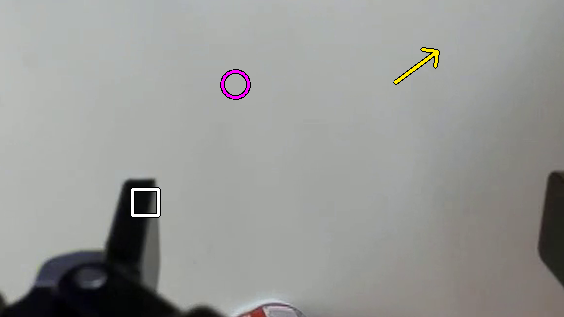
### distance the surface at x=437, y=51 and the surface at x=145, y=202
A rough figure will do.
11 inches.

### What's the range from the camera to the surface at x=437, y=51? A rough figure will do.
16 inches.

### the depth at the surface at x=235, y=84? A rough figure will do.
15 inches.

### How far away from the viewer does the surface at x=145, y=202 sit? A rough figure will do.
6 inches.

